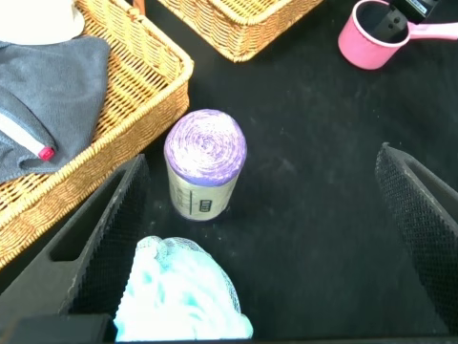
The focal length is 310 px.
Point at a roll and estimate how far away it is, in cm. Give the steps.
Location: (206, 147)
Endpoints: (164, 149), (237, 178)
Size in the image = sqrt((237 - 164)**2 + (178 - 149)**2) = 79 px
Physical size ~ 5.9 cm
Distance = focal length * physical size / size in the image = 310 * 5.9 / 79 = 23.2 cm
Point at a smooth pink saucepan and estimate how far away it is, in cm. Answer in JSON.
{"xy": [367, 52], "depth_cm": 42.4}
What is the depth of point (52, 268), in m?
0.072
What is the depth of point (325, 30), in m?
0.475
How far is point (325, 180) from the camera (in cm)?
36.9
